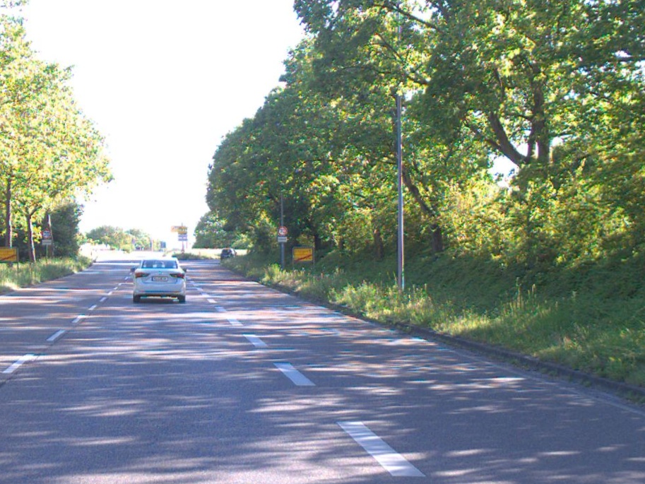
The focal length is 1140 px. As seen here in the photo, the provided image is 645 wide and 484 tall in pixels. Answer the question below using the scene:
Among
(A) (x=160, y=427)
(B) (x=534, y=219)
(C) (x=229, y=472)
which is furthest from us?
(B) (x=534, y=219)

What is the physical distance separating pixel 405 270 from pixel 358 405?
3234 centimetres

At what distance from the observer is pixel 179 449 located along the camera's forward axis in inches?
375

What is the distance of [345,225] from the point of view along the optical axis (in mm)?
56148

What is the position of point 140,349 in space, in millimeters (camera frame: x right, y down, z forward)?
(-3241, 1828, 20080)

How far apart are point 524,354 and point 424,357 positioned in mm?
1777

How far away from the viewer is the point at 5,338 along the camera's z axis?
73.1 ft

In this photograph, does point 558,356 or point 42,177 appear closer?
point 558,356

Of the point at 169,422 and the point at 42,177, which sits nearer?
the point at 169,422

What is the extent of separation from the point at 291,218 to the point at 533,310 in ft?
161

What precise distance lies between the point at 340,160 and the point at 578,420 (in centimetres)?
3860

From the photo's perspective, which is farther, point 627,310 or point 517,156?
point 517,156

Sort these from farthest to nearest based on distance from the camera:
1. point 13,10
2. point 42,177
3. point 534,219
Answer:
1. point 42,177
2. point 13,10
3. point 534,219

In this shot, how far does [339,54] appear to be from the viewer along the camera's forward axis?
31397 mm

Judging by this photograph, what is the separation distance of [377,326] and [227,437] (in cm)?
1850

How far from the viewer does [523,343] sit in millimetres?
19961

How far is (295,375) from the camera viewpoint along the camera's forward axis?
16019 mm

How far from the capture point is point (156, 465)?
351 inches

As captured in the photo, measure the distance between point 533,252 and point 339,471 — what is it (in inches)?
850

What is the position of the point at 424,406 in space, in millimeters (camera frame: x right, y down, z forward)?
(1127, 1757, 12978)

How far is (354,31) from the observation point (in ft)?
105

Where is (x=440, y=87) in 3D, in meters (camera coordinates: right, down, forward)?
(2.63, -3.32, 26.23)

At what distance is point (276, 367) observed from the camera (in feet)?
56.3
